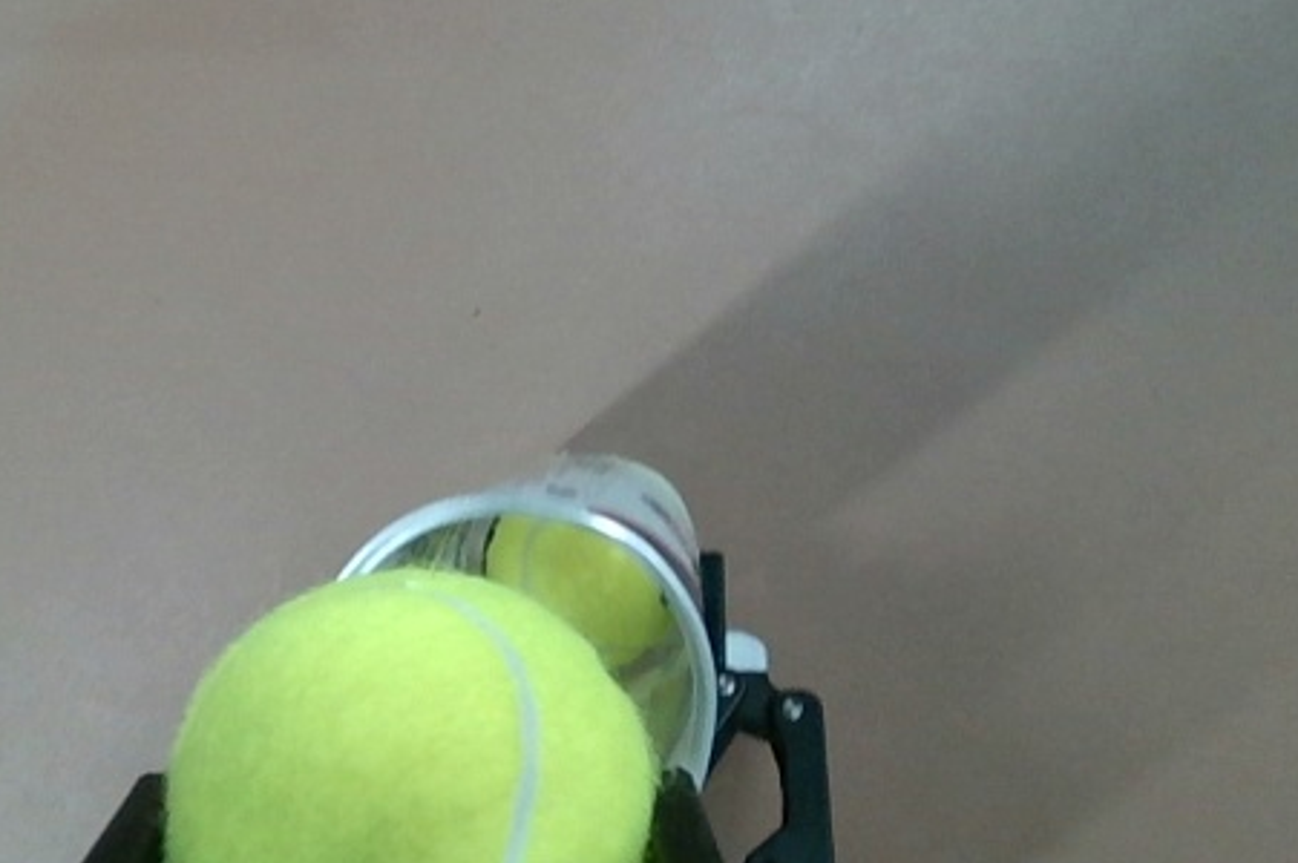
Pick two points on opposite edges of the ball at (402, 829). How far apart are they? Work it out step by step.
True span ≈ 6.0 cm
Endpoints: (162, 829), (651, 829)
Span in the image = 651 - 162 = 489 px
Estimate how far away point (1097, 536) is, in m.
0.388
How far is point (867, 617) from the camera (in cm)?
39.8
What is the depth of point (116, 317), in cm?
42.5
